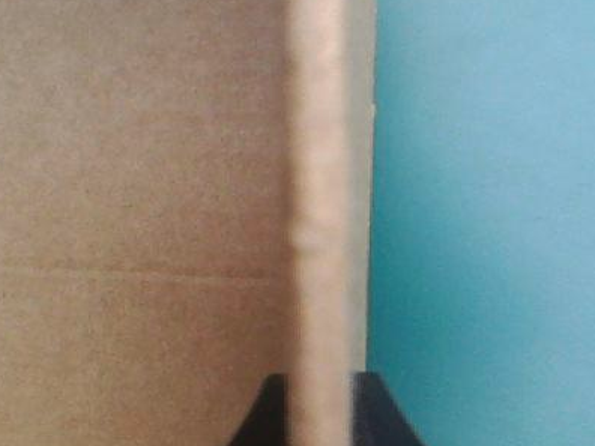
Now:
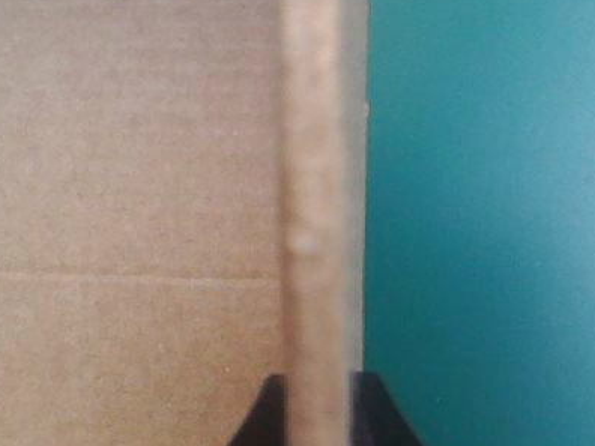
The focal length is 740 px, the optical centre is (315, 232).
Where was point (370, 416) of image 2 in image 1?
on the gripper
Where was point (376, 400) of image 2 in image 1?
on the gripper
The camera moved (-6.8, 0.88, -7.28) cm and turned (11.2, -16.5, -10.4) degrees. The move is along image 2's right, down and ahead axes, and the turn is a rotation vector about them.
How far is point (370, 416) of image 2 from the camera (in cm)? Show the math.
Same point in image 1: it moves with the camera, so can't triangulate
Depth by eye ~ 10.2 cm
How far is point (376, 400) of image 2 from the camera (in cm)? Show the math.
Same point in image 1: it moves with the camera, so can't triangulate
Depth by eye ~ 10.8 cm
